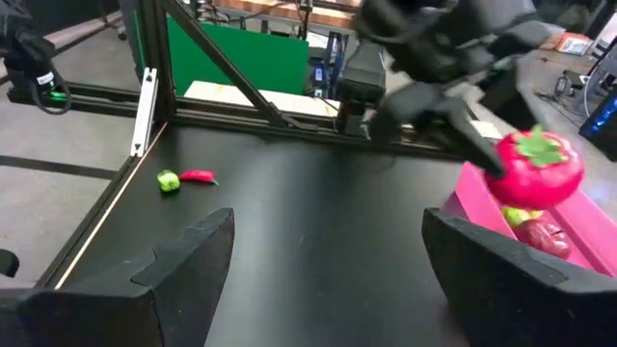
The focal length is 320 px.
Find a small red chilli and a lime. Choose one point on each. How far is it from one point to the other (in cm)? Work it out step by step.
Small red chilli: pixel (198, 175), depth ≈ 48.4 cm
Lime: pixel (169, 181), depth ≈ 45.3 cm
Gap in the image plane ≈ 3.2 cm
Depth gap = 48.4 - 45.3 = 3.1 cm
Straight-line distance = √(gap in the image plane² + depth gap²) = √(3.2² + 3.1²) = 4.5 cm
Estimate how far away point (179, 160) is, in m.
0.523
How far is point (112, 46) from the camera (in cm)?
270.4
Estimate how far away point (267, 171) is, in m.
0.537
